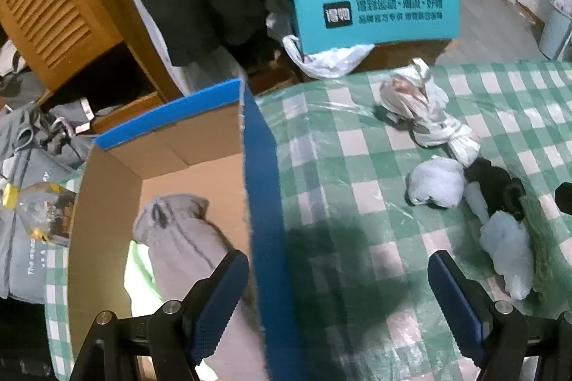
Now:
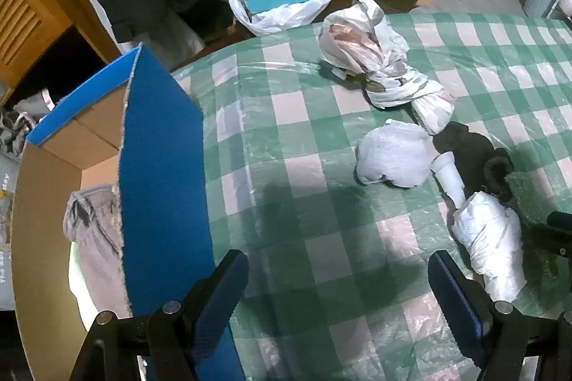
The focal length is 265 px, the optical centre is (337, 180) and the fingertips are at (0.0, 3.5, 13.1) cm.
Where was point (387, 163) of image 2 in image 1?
[433, 188]
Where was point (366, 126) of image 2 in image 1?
[413, 160]
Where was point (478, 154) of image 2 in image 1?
[498, 182]
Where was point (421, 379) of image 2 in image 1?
[456, 361]
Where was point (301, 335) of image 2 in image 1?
[364, 323]
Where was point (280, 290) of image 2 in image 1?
[350, 285]
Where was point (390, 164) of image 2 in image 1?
[435, 189]
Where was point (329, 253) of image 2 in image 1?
[386, 257]
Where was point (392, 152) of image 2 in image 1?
[437, 179]
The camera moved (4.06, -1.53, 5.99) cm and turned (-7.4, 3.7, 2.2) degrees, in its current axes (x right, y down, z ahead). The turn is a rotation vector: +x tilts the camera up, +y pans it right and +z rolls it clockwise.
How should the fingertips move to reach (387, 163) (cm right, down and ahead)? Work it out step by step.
Match in image 1: (433, 188)
Lens distortion: too large to triangulate
Estimated depth ≈ 18.7 cm
Right of the camera = (x − centre x) × depth ÷ focal length = (387 − 337) × 18.7 ÷ 265 = 3.5 cm
Down from the camera = (y − centre y) × depth ÷ focal length = (163 − 180) × 18.7 ÷ 265 = -1.2 cm
Offset = (right, down, depth) − fingertips = (3.5, -1.2, 18.7) − (0.0, 3.5, 13.1) = (3.5, -4.7, 5.6) cm
Between the fingers? no
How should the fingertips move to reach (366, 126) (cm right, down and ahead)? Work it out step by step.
Match in image 1: (413, 160)
Lens distortion: too large to triangulate
Estimated depth ≈ 24.1 cm
Right of the camera = (x − centre x) × depth ÷ focal length = (366 − 337) × 24.1 ÷ 265 = 2.6 cm
Down from the camera = (y − centre y) × depth ÷ focal length = (126 − 180) × 24.1 ÷ 265 = -4.9 cm
Offset = (right, down, depth) − fingertips = (2.6, -4.9, 24.1) − (0.0, 3.5, 13.1) = (2.6, -8.4, 11.0) cm
Between the fingers? no
